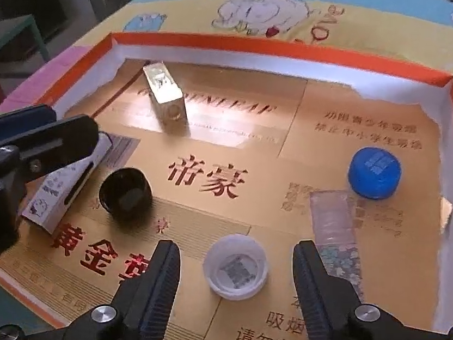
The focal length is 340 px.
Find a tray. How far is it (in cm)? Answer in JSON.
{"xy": [277, 49], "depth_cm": 24.2}
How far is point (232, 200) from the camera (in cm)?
18.4
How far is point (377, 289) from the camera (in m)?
0.14
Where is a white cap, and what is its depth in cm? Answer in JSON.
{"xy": [236, 266], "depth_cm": 15.1}
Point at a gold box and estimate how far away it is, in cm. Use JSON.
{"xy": [165, 98], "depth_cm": 22.3}
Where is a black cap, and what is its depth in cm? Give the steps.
Pixel: (125, 195)
Edges: (109, 173), (146, 219)
Apparent size = √((146 - 109)² + (219 - 173)²) = 59 px
True size ≈ 3.4 cm
Depth = focal length · true size / apparent size = 340 · 3.4 / 59 = 19.6 cm
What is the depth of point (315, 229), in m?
0.15
